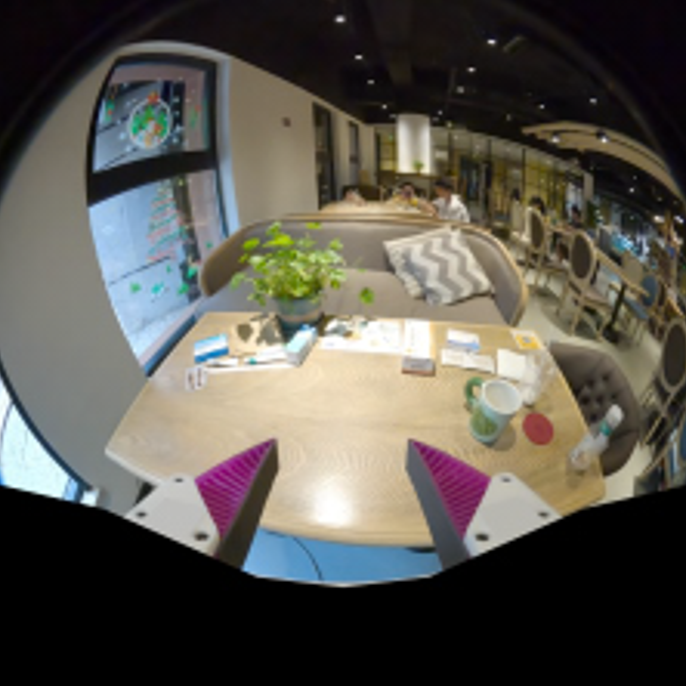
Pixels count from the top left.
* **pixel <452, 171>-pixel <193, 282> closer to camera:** Pixel <193, 282>
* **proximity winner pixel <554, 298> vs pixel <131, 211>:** Pixel <131, 211>
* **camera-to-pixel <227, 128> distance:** 1.29 m
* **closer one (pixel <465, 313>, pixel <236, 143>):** Pixel <465, 313>
